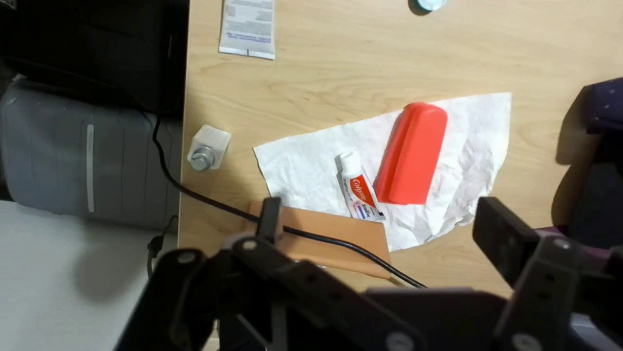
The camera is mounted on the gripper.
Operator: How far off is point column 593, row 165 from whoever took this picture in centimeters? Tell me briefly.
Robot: Somewhere near 41.9 cm.
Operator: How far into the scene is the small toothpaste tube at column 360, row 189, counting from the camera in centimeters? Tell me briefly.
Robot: 41.4 cm or so.
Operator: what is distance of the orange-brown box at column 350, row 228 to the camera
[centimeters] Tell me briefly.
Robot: The camera is 42.3 cm from the orange-brown box at column 350, row 228.
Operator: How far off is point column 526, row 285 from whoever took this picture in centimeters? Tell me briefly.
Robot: Depth: 9.0 cm.
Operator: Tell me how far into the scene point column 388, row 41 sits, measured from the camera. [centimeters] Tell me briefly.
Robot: 36.3 cm, roughly.
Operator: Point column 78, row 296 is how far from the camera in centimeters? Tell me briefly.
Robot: The depth is 87.2 cm.
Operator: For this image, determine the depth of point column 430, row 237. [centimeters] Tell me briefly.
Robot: Roughly 44.8 cm from the viewpoint.
